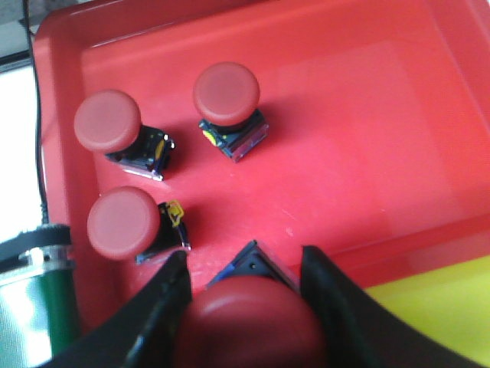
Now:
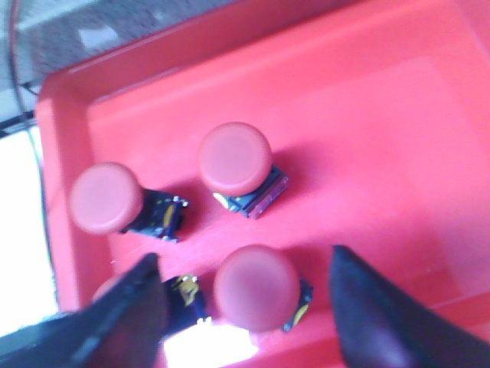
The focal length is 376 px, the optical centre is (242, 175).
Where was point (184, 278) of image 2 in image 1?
[172, 204]
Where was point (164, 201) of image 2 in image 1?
[156, 135]
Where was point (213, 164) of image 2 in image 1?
[208, 96]
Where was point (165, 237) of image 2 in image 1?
[154, 171]
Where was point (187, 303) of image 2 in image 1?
[174, 225]
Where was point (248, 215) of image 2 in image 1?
[231, 155]
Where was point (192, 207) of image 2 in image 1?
[178, 149]
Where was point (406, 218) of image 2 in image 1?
[367, 167]
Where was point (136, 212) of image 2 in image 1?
[133, 138]
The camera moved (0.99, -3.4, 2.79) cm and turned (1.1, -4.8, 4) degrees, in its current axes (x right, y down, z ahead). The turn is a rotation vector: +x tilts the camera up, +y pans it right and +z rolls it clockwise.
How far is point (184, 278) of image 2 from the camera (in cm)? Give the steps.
Match in image 1: (172, 204)
Lens distortion: small
Corrected for the turn = (172, 204) rotated by (-1.1, 4.8, -4) degrees = (206, 215)
Parallax in y = 215 - 278 = -63 px
Pixels from centre = 215 - 175 = 40 px
Depth = (focal length * move down - pixels from centre * move ahead) / parallax = (376 * (-3.4) - 40 * 2.79) / (-63) = (-1278.4 - 111.6) / (-63) = -1390 / (-63) = 22.1 cm
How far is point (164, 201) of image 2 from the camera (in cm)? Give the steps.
Match in image 1: (156, 135)
Lens distortion: small
Corrected for the turn = (156, 135) rotated by (-1.1, 4.8, -4) degrees = (186, 148)
Parallax in y = 148 - 201 = -53 px
Pixels from centre = 148 - 175 = -27 px
Depth = (focal length * move down - pixels from centre * move ahead) / parallax = (376 * (-3.4) - (-27) * 2.79) / (-53) = (-1278.4 - (-75.33)) / (-53) = -1203.07 / (-53) = 22.7 cm
